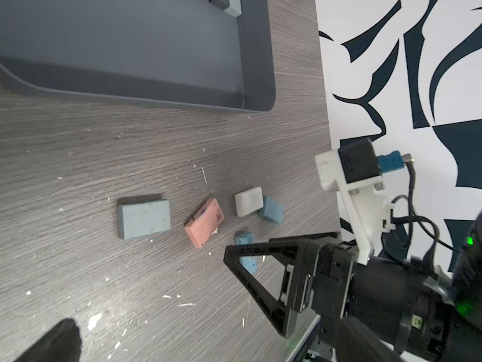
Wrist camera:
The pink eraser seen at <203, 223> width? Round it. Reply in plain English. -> The breadth of the pink eraser seen at <203, 223> is about 0.03 metres.
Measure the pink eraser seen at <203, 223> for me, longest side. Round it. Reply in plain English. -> In real life, the pink eraser seen at <203, 223> is about 0.05 metres long.
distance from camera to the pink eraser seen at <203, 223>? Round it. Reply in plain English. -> From where the picture was taken, the pink eraser seen at <203, 223> is about 0.27 metres away.
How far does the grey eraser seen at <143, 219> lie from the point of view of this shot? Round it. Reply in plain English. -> Measured from the camera, the grey eraser seen at <143, 219> is 0.21 metres away.
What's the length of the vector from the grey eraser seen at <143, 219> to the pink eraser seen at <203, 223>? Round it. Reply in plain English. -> Taking depth into account, the grey eraser seen at <143, 219> and the pink eraser seen at <203, 223> are 0.07 metres apart.
